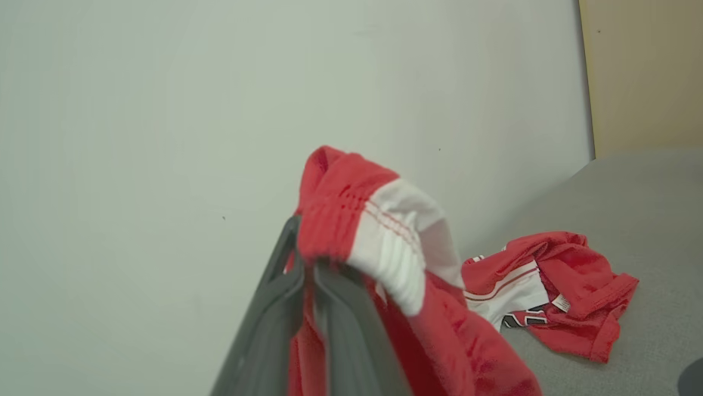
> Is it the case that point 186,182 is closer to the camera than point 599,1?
Yes
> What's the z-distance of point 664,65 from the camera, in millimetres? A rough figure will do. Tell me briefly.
1104 mm.
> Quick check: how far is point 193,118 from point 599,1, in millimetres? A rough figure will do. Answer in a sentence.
My estimate is 1211 mm.
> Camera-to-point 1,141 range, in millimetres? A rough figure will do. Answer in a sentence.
The camera is 391 mm from point 1,141.
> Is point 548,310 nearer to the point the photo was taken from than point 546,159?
Yes
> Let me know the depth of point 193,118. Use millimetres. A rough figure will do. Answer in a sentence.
It's about 547 mm away.
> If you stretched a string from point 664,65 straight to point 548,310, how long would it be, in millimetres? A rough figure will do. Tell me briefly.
Roughly 994 mm in a straight line.
